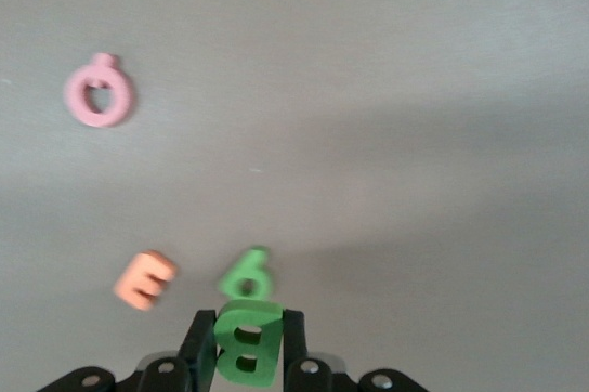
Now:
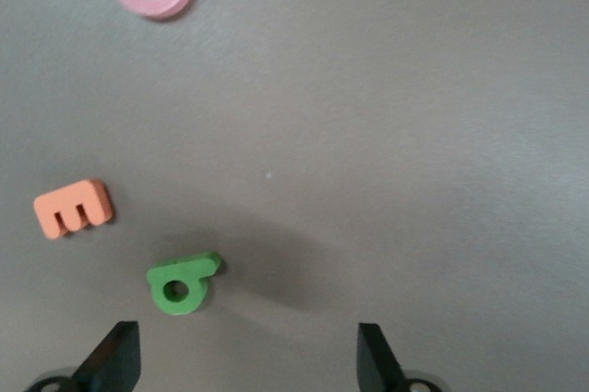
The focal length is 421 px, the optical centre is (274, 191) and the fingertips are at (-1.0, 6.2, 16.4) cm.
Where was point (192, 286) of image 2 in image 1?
[257, 277]
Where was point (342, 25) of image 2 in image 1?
[236, 45]
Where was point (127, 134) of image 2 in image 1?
[148, 207]
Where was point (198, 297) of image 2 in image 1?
[266, 281]
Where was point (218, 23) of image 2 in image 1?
[159, 98]
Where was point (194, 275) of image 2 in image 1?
[253, 268]
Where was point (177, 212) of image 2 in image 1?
[214, 235]
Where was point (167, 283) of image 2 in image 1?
[238, 286]
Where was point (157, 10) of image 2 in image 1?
[118, 114]
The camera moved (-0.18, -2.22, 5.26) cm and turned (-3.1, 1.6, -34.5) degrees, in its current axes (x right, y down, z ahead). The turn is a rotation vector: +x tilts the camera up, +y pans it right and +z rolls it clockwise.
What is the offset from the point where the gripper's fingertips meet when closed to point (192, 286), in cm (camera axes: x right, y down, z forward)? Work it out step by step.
In image 1: (257, 277)
Lens distortion: small
Corrected for the turn = (257, 277) rotated by (3.1, -1.6, 34.5) degrees = (207, 227)
Parallax in y = 227 − 286 = -59 px
Pixels from centre = 227 − 191 = 36 px
Depth = (focal length × move down − pixels from centre × move ahead) / parallax = (421 × (-2.22) − 36 × 5.26) / (-59) = (-934.62 − 189.36) / (-59) = -1123.98 / (-59) = 19.1 cm
Right of the camera = (x − centre x) × depth / focal length = (192 − 274) × 19.1 / 421 = -3.7 cm
Down from the camera = (y − centre y) × depth / focal length = (286 − 191) × 19.1 / 421 = 4.3 cm
Offset = (right, down, depth) − fingertips = (-3.7, 4.3, 19.1) − (-1.0, 6.2, 16.4) = (-2.7, -1.9, 2.7) cm
Is that point where the fingertips would close? no
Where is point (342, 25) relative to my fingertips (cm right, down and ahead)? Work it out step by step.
In image 1: (236, 45)
Lens distortion: small
Corrected for the turn = (236, 45) rotated by (3.1, -1.6, 34.5) degrees = (322, 21)
Parallax in x = 322 − 342 = -20 px
Pixels from centre = 322 − 274 = 48 px
Depth = (focal length × move right − pixels from centre × move ahead) / parallax = (421 × (-0.18) − 48 × 5.26) / (-20) = (-75.78 − 252.48) / (-20) = -328.26 / (-20) = 16.4 cm
Right of the camera = (x − centre x) × depth / focal length = (342 − 274) × 16.4 / 421 = 2.6 cm
Down from the camera = (y − centre y) × depth / focal length = (25 − 191) × 16.4 / 421 = -6.5 cm
Offset = (right, down, depth) − fingertips = (2.6, -6.5, 16.4) − (-1.0, 6.2, 16.4) = (3.6, -12.7, 0.0) cm
Is that point where the fingertips would close? no
